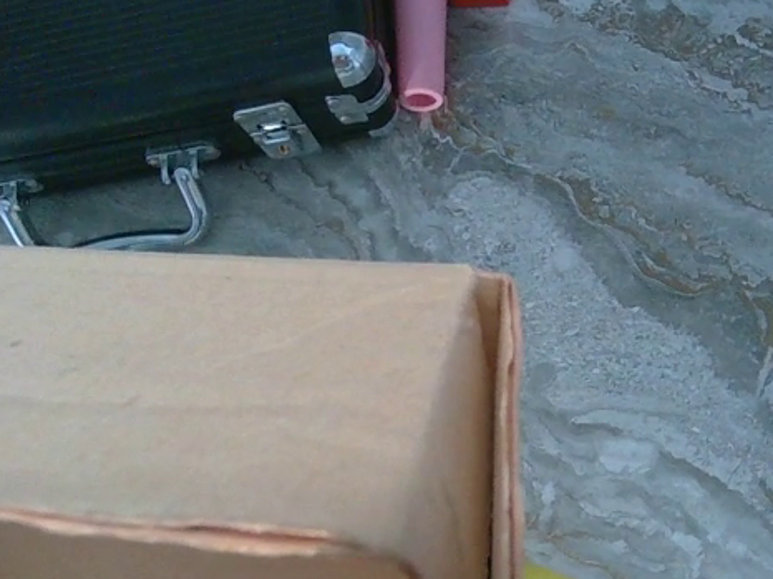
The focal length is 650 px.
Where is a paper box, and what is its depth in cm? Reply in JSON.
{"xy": [204, 453], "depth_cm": 6.1}
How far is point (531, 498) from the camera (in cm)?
28.0
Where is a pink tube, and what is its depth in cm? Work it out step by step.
Pixel: (430, 5)
Endpoints: (397, 36), (445, 36)
Size in pixels = 445 − 397 = 48 px
Physical size ≈ 2.3 cm
Depth = focal length × physical size / size in pixels = 650 × 2.3 / 48 = 31.1 cm
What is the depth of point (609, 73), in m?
0.31
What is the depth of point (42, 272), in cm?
8.9
